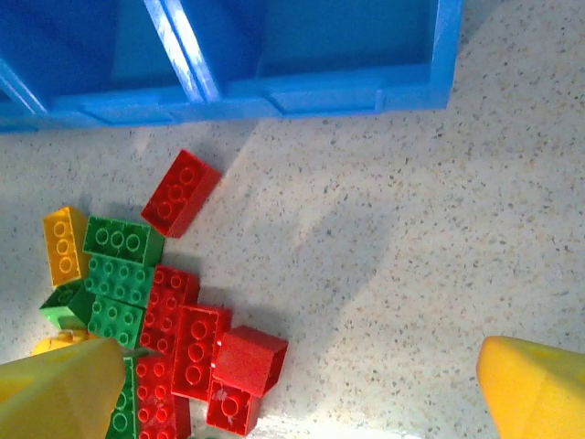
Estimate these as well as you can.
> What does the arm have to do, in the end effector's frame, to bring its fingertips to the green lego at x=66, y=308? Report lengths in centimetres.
Left by 18.5 centimetres, down by 11.5 centimetres, forward by 15.6 centimetres
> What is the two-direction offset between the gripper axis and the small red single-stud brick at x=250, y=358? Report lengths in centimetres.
Left by 3.0 centimetres, down by 11.2 centimetres
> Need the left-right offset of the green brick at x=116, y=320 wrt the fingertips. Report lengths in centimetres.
Left by 14.3 centimetres
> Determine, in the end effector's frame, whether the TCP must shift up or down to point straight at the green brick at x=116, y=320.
Down
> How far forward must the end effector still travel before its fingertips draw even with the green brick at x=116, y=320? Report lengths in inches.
5.9 inches
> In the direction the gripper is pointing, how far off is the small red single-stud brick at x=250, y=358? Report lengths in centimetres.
10.3 centimetres
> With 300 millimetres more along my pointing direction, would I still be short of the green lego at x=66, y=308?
No
